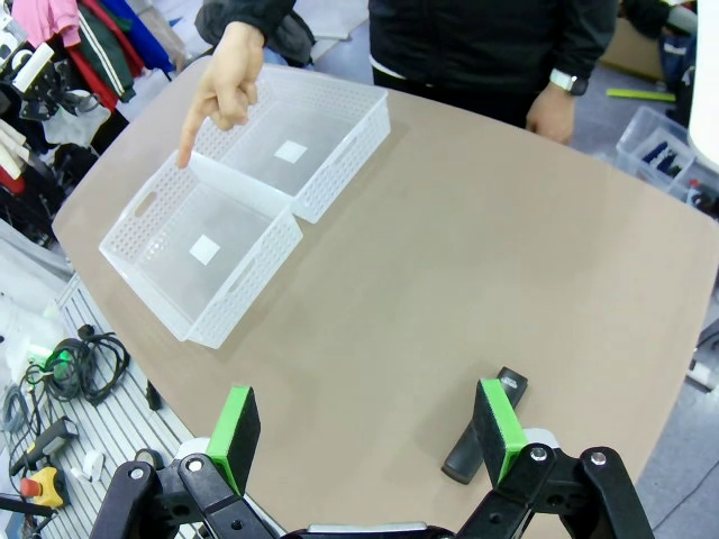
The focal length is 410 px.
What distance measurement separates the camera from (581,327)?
1.301 ft

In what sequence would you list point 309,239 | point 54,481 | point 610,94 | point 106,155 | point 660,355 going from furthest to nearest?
point 610,94 → point 106,155 → point 54,481 → point 309,239 → point 660,355

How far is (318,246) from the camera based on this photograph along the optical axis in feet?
1.765

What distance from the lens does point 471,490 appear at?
1.175 feet

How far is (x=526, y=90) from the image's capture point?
607 millimetres

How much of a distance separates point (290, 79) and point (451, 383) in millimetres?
550

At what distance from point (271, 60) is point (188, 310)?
1.812 m

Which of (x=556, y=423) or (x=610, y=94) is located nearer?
(x=556, y=423)

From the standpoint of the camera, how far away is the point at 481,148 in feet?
1.759

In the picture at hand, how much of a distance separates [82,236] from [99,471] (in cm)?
48.5

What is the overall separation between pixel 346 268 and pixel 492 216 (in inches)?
7.63

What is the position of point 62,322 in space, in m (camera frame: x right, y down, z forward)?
(-0.746, 0.114, 0.829)

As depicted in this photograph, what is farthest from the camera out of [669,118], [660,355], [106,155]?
[669,118]

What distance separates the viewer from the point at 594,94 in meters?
1.662

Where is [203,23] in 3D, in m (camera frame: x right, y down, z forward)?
(-0.903, -1.468, 1.921)

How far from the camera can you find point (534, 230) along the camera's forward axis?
46.2cm

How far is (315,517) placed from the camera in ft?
1.263

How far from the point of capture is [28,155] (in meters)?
1.393

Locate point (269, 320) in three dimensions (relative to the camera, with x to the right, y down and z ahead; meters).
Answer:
(-0.116, 0.055, 0.508)

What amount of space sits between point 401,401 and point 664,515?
120.8 cm

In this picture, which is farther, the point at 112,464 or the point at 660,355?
the point at 112,464

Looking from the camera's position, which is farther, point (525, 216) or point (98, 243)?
point (98, 243)

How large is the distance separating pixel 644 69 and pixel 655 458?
1.835m
